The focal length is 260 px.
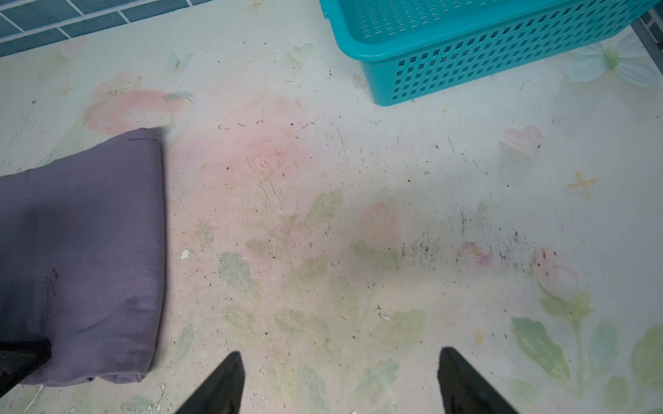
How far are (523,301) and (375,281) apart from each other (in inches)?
5.16

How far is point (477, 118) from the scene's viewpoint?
0.947ft

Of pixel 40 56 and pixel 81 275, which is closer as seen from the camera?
pixel 81 275

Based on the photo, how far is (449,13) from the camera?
1.127ft

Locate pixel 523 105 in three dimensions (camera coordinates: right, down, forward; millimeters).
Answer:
(213, -105, 285)

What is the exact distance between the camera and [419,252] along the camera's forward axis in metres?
0.252

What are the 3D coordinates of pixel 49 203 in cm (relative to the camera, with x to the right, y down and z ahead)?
(-37.4, -0.4, 35.3)

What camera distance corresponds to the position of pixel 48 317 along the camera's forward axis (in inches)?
11.66

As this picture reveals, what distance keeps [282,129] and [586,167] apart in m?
0.329

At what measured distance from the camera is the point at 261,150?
324 millimetres

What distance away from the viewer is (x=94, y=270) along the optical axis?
1.007ft

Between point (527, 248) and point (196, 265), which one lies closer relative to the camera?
point (527, 248)

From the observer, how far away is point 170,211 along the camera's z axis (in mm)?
319

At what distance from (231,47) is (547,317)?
1.614ft

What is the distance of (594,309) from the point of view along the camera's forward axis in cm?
21.2

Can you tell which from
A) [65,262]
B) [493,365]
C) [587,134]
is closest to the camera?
[493,365]

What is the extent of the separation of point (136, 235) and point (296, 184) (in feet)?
0.660

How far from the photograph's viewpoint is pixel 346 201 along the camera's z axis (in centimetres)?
28.3

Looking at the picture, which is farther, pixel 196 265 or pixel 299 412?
pixel 196 265

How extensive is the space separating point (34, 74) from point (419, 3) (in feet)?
2.069

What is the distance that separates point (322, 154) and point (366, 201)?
0.076 metres

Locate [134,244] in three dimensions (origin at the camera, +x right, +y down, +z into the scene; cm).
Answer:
(-23.1, 4.2, 30.9)

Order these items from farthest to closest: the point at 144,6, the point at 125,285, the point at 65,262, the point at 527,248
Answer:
the point at 144,6, the point at 65,262, the point at 125,285, the point at 527,248
